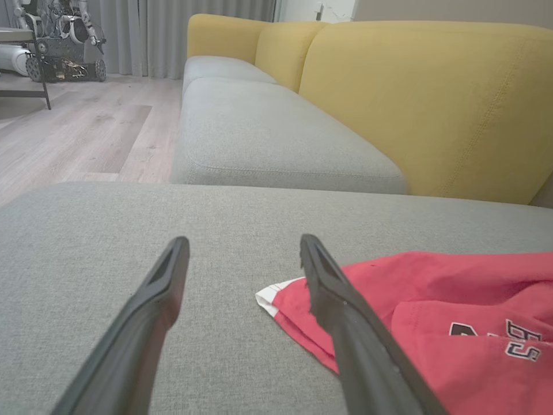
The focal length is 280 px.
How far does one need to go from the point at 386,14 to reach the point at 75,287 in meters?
1.70

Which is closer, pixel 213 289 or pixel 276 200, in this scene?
pixel 213 289

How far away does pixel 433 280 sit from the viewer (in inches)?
10.05

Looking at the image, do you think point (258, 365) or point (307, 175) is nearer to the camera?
point (258, 365)

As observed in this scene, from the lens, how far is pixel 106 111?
1846mm

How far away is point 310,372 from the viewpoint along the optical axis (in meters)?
0.20

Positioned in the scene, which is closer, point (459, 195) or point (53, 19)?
point (459, 195)

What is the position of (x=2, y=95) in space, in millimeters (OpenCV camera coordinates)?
(-1773, -735, 1596)

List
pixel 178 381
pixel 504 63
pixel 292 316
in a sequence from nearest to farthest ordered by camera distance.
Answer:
pixel 178 381, pixel 292 316, pixel 504 63

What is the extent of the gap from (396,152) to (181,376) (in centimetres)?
80.3

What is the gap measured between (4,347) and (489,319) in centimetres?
34.0

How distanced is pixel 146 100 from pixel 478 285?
2549 millimetres

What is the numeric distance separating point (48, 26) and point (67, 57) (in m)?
0.39

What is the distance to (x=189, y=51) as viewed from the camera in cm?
255.7

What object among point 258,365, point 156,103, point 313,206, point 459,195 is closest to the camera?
point 258,365

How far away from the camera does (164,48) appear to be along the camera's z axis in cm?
312.7

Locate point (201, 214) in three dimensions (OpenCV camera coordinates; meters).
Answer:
(-0.093, 0.009, 0.343)

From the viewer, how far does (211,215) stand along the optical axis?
0.34 metres

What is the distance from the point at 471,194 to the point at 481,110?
7.42 inches

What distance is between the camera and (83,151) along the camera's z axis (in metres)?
1.26

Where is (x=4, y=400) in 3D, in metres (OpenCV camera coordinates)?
(-0.166, 0.119, 0.142)

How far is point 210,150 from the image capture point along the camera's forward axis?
60.9 centimetres

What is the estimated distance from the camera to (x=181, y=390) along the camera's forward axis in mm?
170
